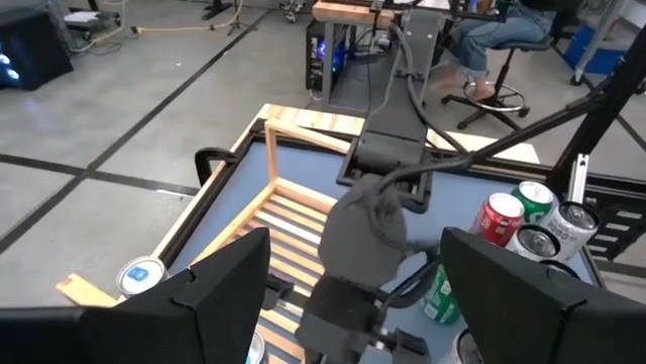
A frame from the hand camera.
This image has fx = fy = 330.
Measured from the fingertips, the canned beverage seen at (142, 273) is 14 inches away.
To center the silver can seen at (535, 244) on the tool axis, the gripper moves 11 inches right and 7 inches down.
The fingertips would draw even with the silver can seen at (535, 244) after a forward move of 11 inches.
